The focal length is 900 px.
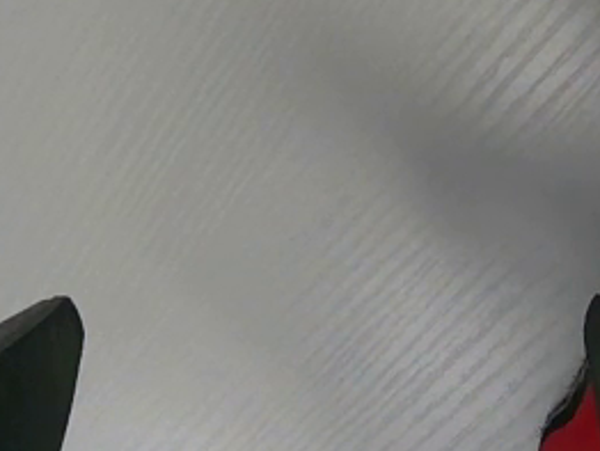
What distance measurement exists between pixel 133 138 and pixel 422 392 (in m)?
0.109

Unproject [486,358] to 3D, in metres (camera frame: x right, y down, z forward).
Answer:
(0.049, 0.035, 0.233)

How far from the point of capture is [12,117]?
0.274 m

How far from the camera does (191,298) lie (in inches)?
10.30

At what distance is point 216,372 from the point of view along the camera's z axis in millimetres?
263

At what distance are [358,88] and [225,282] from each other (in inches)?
2.67

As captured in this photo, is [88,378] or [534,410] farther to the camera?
[88,378]

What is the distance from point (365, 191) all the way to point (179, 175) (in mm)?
55

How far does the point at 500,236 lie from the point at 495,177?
0.050 feet

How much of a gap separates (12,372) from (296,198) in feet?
0.429

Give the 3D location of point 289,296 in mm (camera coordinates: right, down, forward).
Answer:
(-3, 20, 250)

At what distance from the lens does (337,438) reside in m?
0.252

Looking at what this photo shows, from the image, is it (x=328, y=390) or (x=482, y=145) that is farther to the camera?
(x=328, y=390)

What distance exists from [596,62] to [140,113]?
0.126 m

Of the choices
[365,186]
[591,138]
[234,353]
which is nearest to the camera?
[591,138]

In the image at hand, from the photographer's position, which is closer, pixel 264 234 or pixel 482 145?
pixel 482 145

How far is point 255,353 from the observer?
257 millimetres

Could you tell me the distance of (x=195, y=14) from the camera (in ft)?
0.811

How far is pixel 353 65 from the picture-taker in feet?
0.766

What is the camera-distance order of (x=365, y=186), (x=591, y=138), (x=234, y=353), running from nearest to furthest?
(x=591, y=138)
(x=365, y=186)
(x=234, y=353)

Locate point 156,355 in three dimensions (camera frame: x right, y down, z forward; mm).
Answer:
(-42, 39, 269)

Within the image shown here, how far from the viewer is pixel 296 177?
9.61 inches

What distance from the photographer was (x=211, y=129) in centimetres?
25.1
